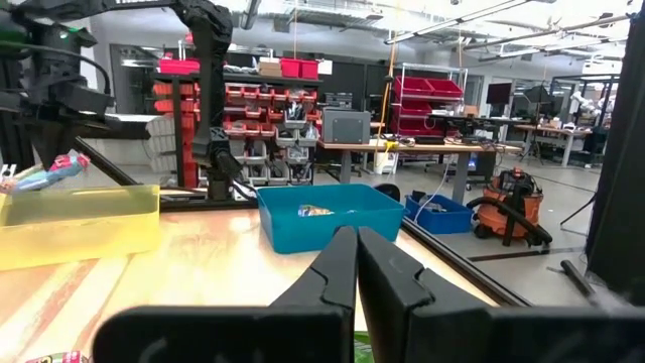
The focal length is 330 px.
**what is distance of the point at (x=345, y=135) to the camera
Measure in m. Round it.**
Maybe 2.33m.

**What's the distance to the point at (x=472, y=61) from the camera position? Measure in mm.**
Its depth is about 4889mm.

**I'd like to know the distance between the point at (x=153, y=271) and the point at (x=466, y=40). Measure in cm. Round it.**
Roughly 547cm.

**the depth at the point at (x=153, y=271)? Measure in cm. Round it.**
That's 47cm.

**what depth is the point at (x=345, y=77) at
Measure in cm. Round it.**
It's about 418cm away.

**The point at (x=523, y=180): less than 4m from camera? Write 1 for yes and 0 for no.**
1

